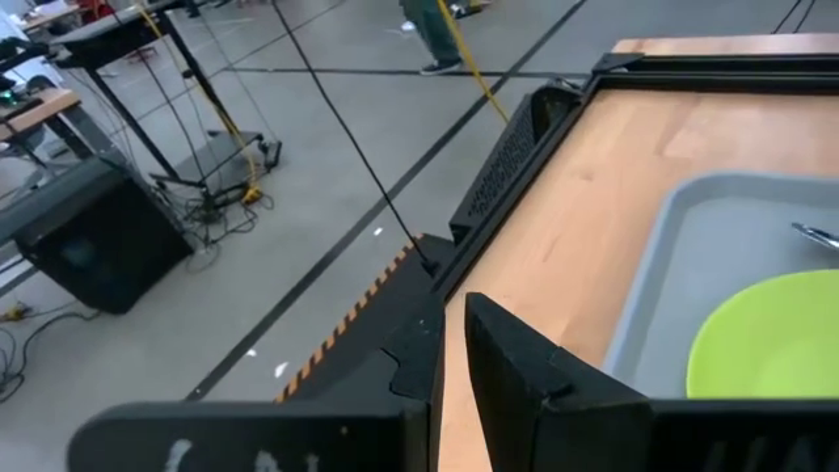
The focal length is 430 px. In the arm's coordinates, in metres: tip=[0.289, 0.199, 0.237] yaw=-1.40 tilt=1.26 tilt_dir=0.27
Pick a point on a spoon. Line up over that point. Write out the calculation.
Spoon: pixel (817, 235)
Spot straight below the gripper: below the image
Gap right in the image ~ 0.281 m
Gap up in the image ~ 0.217 m
Image right, in the arm's axes = (cos(yaw), sin(yaw)) = (cos(-1.40), sin(-1.40)) = (0.170, -0.985)
Image up, in the arm's axes = (-sin(yaw), cos(yaw)) = (0.985, 0.170)
Move = gap right * image right + gap up * image up = 0.281 * (0.170, -0.985) + 0.217 * (0.985, 0.170) = (0.262, -0.240) m
New position = tip + move = (0.289, 0.199) + (0.262, -0.240) = (0.551, -0.041) m
Distance to move = sqrt(0.262**2 + (-0.240)**2) = 0.355 m
Lined up before moving (within 0.02 m)? 0.355 >= 0.02, so no
